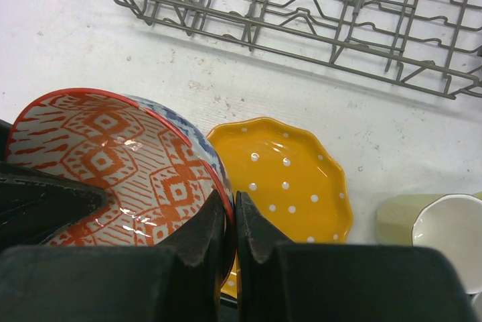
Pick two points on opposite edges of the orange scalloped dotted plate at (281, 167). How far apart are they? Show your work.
Real size: about 16.9 cm
Edge pixels: (226, 124), (350, 227)
Size in pixels = sqrt((350 - 226)^2 + (227 - 124)^2) = 161 px
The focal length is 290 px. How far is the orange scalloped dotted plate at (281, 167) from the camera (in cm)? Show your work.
Distance from the camera = focal length * real size / size in pixels = 290 * 16.9 / 161 = 30.4 cm
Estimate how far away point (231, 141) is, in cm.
32.7
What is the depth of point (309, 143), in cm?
31.2
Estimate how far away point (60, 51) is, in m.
0.404
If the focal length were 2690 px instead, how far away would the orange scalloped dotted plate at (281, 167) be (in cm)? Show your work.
Distance from the camera = focal length * real size / size in pixels = 2690 * 16.9 / 161 = 282.4 cm
